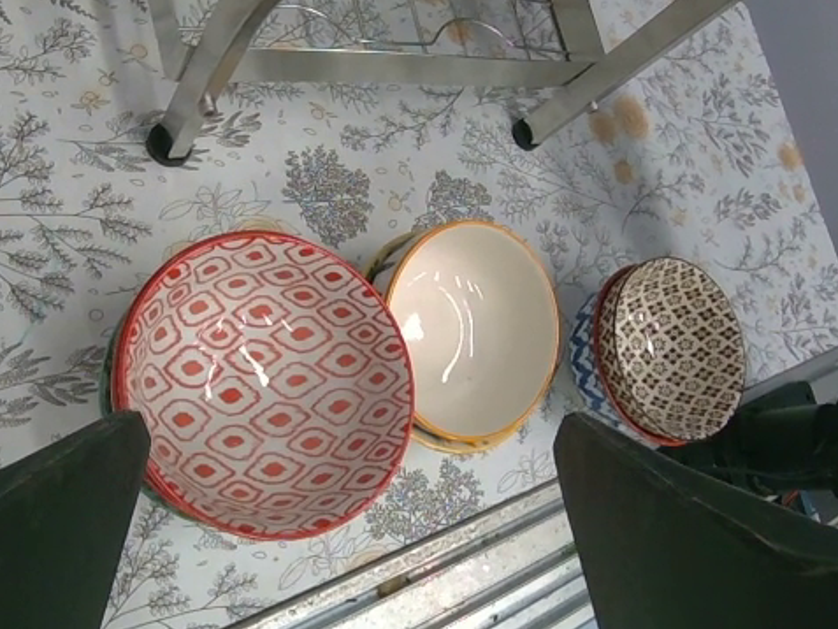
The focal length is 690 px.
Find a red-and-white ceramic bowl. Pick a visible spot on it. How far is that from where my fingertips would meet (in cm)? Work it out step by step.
Where the fingertips would meet: pixel (348, 429), depth ≈ 14.9 cm
Red-and-white ceramic bowl: pixel (262, 361), depth ≈ 30.6 cm
Ahead = object depth − fingertip depth = 30.6 − 14.9 = 15.7 cm
Right of the fingertips ≈ -4.2 cm
Down from the fingertips ≈ -1.1 cm
Straight-line distance = √(ahead² + right² + down²) = √(15.7² + (-4.2)² + (-1.1)²) = 16.3 cm
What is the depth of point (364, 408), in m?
0.298
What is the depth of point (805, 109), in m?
0.718
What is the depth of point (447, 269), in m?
0.361
